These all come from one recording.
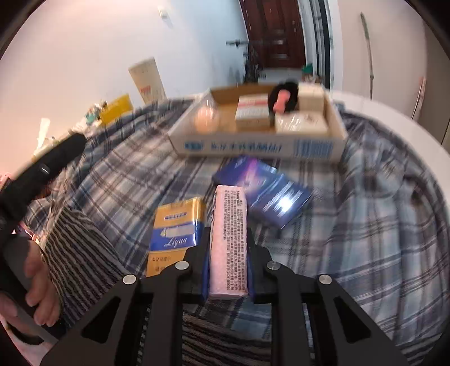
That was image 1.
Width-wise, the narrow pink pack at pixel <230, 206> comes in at 2.1 centimeters.
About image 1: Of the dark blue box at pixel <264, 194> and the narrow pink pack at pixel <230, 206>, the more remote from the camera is the dark blue box.
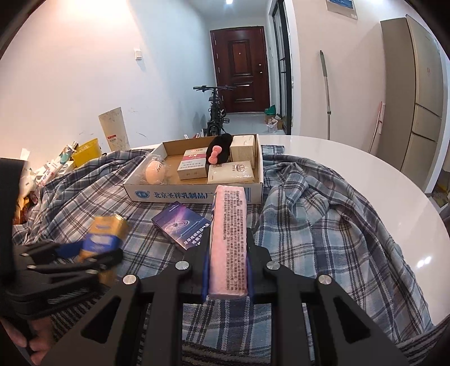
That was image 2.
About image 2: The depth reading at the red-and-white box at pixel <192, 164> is 32.8 centimeters.
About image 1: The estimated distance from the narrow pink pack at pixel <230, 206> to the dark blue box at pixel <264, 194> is 5.8 centimeters.
